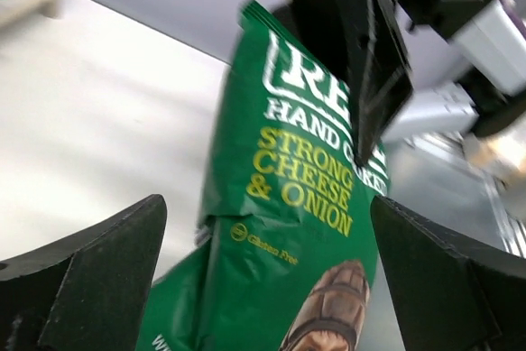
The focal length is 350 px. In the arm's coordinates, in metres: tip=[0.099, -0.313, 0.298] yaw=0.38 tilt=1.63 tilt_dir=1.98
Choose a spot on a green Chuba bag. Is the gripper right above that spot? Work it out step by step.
Green Chuba bag: at (287, 272)
Spot straight below the gripper: (244, 245)
Error right in the image: about 0.026 m
Error up in the image: about -0.006 m
Image right, in the arm's axes = (cos(yaw), sin(yaw)) = (cos(0.38), sin(0.38)) = (0.929, 0.371)
Image up, in the arm's axes = (-sin(yaw), cos(yaw)) = (-0.371, 0.929)
Move = error right * image right + error up * image up = 0.026 * (0.929, 0.371) + (-0.006) * (-0.371, 0.929) = (0.026, 0.004) m
New position = tip + move = (0.099, -0.313) + (0.026, 0.004) = (0.125, -0.309) m
Length of the move = sqrt(0.026^2 + 0.004^2) = 0.026 m
Lined up (within 0.02 m)? 0.026 >= 0.02, so no
